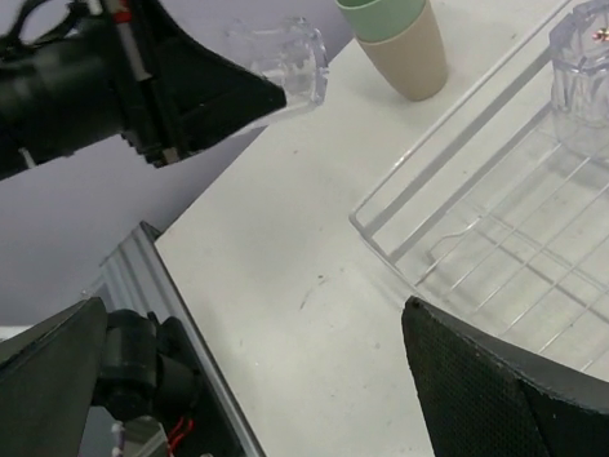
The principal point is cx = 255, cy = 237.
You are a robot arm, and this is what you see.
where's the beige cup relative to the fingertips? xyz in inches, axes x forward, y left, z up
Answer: [14.1, -6.2, 7.8]
